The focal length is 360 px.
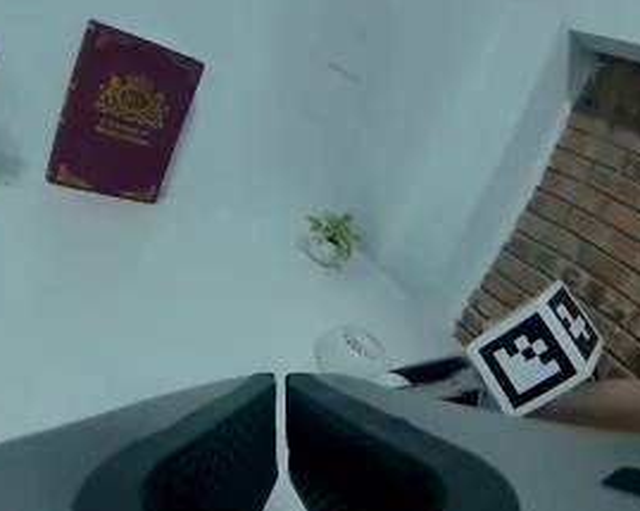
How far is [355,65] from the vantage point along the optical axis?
23.28 inches

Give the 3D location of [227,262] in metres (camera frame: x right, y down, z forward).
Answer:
(-0.121, 0.011, 0.462)

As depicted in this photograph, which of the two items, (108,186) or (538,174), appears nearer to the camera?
(108,186)

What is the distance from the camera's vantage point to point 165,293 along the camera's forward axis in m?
0.35

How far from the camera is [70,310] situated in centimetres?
26.2

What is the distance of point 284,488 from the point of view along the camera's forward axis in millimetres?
233

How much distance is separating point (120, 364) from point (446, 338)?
483 millimetres

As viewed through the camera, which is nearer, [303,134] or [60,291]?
[60,291]

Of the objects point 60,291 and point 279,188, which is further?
point 279,188

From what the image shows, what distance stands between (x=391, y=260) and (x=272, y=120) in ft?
1.65

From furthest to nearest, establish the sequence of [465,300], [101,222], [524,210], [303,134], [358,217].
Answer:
1. [465,300]
2. [524,210]
3. [358,217]
4. [303,134]
5. [101,222]

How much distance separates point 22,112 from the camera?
35.4 centimetres

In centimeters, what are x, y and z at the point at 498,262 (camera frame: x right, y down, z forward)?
(47.0, 2.7, 92.0)

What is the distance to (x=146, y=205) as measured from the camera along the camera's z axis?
18.98 inches

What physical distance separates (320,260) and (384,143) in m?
0.31

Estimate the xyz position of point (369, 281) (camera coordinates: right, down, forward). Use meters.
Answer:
(0.088, 0.047, 0.639)

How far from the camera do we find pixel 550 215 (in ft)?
2.71

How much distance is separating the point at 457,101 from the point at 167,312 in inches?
30.74

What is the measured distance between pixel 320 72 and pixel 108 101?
0.35 metres

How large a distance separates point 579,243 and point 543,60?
0.42 m

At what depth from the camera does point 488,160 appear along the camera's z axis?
759mm

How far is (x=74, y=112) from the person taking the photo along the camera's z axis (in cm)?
36.4

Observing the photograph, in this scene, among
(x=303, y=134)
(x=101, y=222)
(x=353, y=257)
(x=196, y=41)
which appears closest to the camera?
(x=101, y=222)
